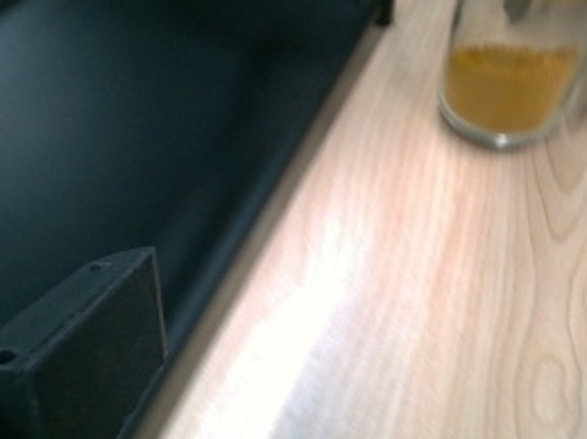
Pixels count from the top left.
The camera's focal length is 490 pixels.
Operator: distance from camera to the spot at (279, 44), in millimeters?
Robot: 265
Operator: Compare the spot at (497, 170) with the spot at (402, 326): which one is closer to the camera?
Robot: spot at (402, 326)
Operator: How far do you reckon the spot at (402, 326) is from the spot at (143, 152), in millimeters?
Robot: 130
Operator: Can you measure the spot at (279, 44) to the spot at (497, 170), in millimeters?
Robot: 130
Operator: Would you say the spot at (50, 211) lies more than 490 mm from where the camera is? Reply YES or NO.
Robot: NO
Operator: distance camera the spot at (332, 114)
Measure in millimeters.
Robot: 253
